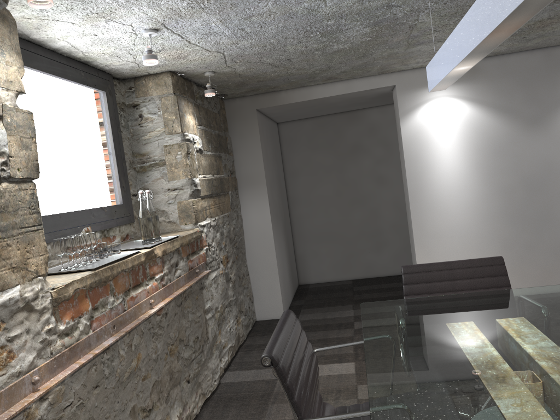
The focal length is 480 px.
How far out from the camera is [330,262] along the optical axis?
595cm

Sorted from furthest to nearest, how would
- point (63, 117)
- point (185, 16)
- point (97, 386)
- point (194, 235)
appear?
1. point (194, 235)
2. point (63, 117)
3. point (185, 16)
4. point (97, 386)

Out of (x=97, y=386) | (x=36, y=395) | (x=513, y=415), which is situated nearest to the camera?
(x=513, y=415)

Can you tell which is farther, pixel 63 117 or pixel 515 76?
pixel 515 76

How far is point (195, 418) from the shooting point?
2.86 meters

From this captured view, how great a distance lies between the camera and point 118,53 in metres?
2.72

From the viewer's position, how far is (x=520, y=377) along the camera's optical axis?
4.36ft

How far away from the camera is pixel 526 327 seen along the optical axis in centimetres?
169

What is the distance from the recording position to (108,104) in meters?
3.04

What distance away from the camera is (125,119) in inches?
129

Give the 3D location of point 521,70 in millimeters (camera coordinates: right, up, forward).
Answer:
(2094, 1212, 4206)

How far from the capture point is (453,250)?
441cm

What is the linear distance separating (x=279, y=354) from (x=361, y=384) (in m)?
1.77

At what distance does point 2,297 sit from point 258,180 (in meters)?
3.26

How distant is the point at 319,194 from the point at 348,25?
10.7 ft

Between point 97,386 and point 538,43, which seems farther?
point 538,43

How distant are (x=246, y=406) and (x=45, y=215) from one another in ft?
5.29

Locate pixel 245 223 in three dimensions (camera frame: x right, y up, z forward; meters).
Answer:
(-0.33, -0.13, 4.66)

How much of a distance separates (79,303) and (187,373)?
1.20 meters

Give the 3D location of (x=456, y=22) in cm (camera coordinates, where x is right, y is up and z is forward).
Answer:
(110, 116, 301)

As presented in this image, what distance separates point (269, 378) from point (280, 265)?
5.47 ft

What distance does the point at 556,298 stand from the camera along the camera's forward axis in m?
1.96

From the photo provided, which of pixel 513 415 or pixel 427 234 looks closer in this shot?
pixel 513 415
